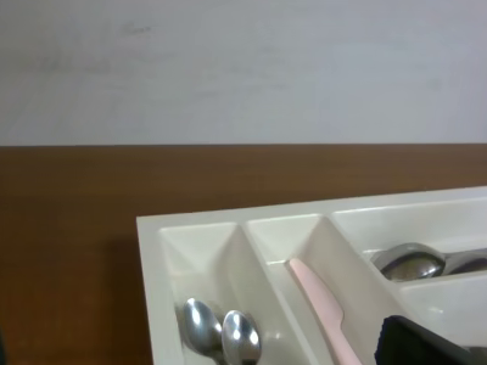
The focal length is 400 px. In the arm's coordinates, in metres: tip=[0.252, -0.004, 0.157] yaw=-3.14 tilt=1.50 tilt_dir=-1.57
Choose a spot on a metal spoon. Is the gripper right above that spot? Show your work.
Metal spoon: pixel (242, 348)
Going straight down, the gripper lands: below the picture
Error right in the picture ≈ 0.037 m
Error up in the picture ≈ 0.121 m
Picture right, in the arm's axes = (cos(yaw), sin(yaw)) = (cos(-3.14), sin(-3.14)) = (-1.000, -0.002)
Picture up, in the arm's axes = (-sin(yaw), cos(yaw)) = (0.002, -1.000)
Move = error right · picture right + error up · picture up = 0.037 · (-1.000, -0.002) + 0.121 · (0.002, -1.000) = (-0.037, -0.121) m
Goal = tip + move = (0.252, -0.004) + (-0.037, -0.121) = (0.215, -0.125) m
Distance to move = √((-0.037)² + (-0.121)²) = 0.127 m
Lined up (within 0.02 m)? 0.127 ≥ 0.02, so no
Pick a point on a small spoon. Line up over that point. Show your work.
Small spoon: pixel (413, 260)
Going straight down, the gripper lands: below the picture
Error right in the picture ≈ 0.206 m
Error up in the picture ≈ 0.223 m
Picture right, in the arm's axes = (cos(yaw), sin(yaw)) = (cos(-3.14), sin(-3.14)) = (-1.000, -0.002)
Picture up, in the arm's axes = (-sin(yaw), cos(yaw)) = (0.002, -1.000)
Move = error right · picture right + error up · picture up = 0.206 · (-1.000, -0.002) + 0.223 · (0.002, -1.000) = (-0.206, -0.223) m
Goal = tip + move = (0.252, -0.004) + (-0.206, -0.223) = (0.046, -0.227) m
Distance to move = √((-0.206)² + (-0.223)²) = 0.304 m
Lined up already (within 0.02 m)? 0.304 ≥ 0.02, so no
